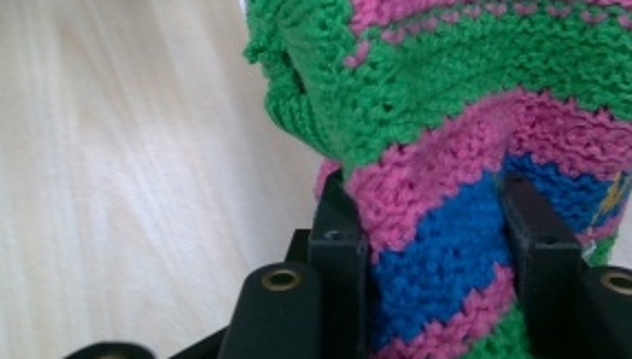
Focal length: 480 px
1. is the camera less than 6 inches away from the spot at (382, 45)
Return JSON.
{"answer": true}
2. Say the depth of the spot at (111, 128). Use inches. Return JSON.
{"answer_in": 7.7}
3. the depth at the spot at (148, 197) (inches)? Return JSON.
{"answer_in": 7.3}
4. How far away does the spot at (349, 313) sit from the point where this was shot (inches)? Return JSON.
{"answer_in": 3.0}
